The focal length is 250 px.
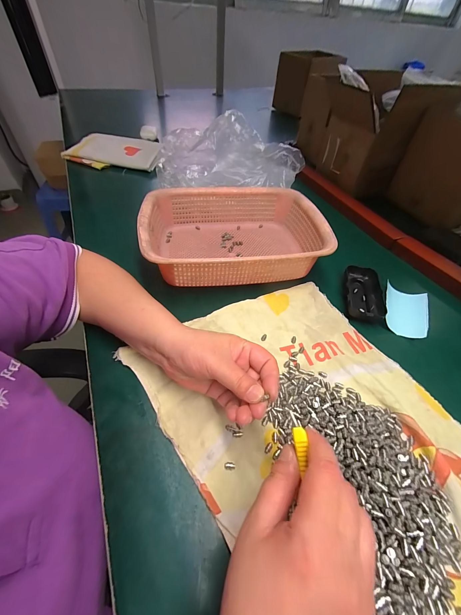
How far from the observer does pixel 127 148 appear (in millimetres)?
741

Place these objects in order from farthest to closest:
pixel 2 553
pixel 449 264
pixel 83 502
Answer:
pixel 449 264 → pixel 83 502 → pixel 2 553

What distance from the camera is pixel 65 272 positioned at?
29.0cm

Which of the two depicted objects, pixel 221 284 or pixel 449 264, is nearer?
pixel 221 284

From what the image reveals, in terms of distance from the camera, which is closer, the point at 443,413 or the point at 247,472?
the point at 247,472

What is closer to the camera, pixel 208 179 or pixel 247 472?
pixel 247 472

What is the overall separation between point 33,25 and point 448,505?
3.05 metres

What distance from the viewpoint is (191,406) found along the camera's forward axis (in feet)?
0.91

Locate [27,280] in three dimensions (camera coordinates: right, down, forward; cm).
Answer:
(-20.1, -2.7, 24.6)

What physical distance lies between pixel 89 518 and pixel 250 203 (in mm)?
504

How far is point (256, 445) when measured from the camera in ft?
0.84

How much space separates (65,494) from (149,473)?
0.07 m

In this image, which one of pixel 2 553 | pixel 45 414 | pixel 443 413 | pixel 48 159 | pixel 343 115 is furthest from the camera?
pixel 48 159

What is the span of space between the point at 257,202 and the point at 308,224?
118 mm

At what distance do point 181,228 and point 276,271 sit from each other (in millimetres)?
234

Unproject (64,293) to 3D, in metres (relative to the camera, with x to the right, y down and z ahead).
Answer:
(-0.188, -0.016, 0.282)

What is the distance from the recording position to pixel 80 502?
213 mm

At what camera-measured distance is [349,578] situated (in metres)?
0.13

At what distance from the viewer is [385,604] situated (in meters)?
0.19

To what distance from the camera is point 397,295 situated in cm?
41.4

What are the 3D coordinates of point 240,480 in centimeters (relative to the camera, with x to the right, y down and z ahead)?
(1.0, 16.5, 23.7)

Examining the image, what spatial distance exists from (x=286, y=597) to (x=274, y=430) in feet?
0.47

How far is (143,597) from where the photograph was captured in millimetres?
187
